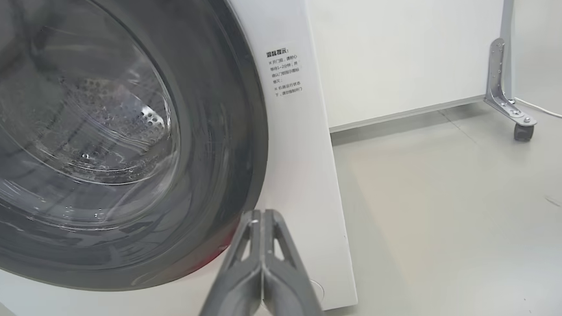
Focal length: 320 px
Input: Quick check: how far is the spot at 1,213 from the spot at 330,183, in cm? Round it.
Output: 46 centimeters
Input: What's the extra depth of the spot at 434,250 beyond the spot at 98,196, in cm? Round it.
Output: 21 centimeters
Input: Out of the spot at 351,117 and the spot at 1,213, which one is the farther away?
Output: the spot at 351,117
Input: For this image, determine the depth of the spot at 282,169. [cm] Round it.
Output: 41 centimeters
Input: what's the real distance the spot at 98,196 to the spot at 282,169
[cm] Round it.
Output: 27 centimeters
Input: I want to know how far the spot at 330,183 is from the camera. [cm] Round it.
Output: 43 centimeters
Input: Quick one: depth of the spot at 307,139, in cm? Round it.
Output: 40 centimeters
